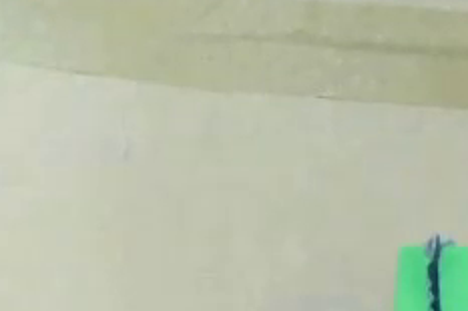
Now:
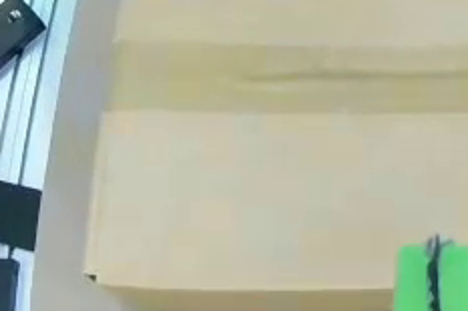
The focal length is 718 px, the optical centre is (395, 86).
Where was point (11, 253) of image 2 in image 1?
out of view
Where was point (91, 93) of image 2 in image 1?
hidden
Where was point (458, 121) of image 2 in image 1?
out of view
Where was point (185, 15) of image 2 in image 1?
out of view
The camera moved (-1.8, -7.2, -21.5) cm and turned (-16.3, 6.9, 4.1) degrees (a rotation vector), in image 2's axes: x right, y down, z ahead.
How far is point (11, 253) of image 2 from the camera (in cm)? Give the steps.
In image 1: out of view, so can't triangulate
Depth by eye ≈ 59.6 cm
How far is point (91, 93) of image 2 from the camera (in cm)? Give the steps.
In image 1: hidden, so can't triangulate
Depth by eye ≈ 52.3 cm
